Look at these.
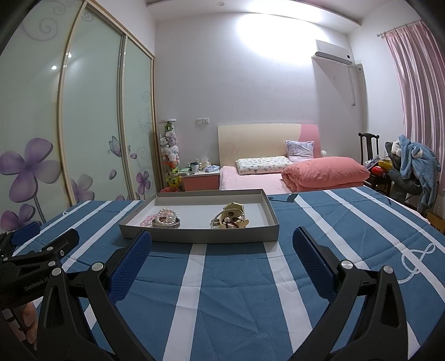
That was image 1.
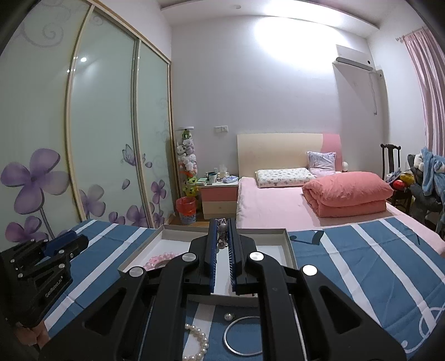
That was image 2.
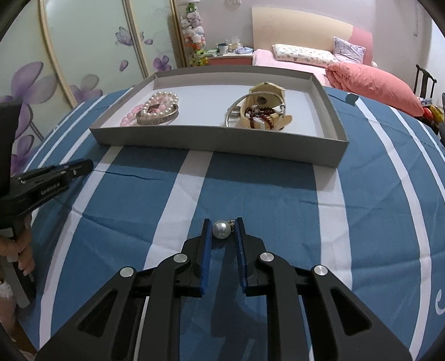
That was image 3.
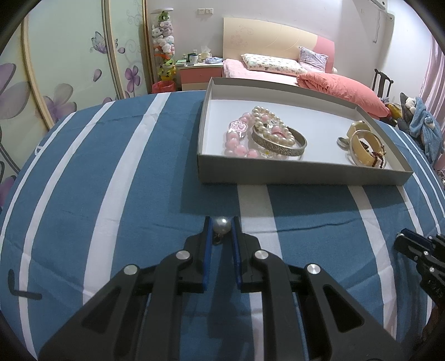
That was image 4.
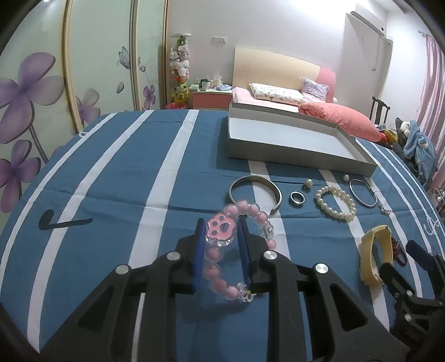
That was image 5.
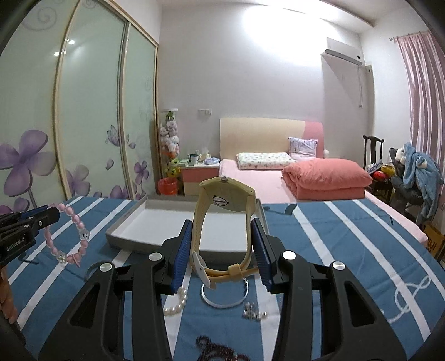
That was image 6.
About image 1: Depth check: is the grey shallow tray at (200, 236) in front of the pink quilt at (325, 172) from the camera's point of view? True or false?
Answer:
true
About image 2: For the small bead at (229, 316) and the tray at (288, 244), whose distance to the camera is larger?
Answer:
the tray
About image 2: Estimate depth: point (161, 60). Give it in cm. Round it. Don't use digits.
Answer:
one hundred seventy-nine centimetres
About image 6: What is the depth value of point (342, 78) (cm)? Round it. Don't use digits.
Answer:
one hundred eighty-six centimetres
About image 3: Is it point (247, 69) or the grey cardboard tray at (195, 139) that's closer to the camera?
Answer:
the grey cardboard tray at (195, 139)
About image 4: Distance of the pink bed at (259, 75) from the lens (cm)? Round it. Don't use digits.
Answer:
one hundred twenty-seven centimetres
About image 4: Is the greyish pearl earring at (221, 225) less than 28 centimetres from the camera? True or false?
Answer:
true
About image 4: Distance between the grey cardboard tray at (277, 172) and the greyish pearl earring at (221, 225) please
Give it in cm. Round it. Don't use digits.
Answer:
six centimetres
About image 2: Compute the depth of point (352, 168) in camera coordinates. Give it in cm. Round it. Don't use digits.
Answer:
two hundred two centimetres
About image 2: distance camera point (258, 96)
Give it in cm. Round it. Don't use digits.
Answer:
two hundred three centimetres
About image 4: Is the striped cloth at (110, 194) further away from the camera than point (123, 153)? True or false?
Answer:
false
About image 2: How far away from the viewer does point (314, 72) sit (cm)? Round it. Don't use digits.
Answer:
one hundred eighty-three centimetres
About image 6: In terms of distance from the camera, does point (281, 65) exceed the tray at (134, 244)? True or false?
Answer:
true
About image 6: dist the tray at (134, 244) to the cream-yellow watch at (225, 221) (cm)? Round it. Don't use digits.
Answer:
twenty-one centimetres
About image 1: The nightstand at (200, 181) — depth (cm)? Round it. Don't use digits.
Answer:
two hundred eight centimetres
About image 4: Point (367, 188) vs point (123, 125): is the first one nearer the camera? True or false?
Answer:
true
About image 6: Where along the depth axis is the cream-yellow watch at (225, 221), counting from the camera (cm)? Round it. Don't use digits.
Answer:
forty centimetres
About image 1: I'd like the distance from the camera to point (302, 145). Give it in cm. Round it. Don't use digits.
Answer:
two hundred twelve centimetres
